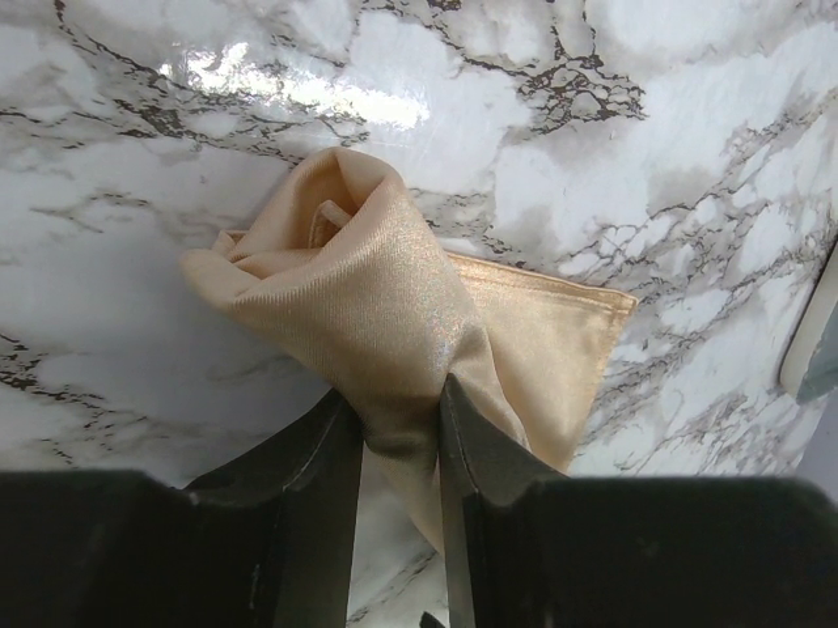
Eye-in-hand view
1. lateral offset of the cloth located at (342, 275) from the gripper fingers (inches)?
0.4 inches to the left.
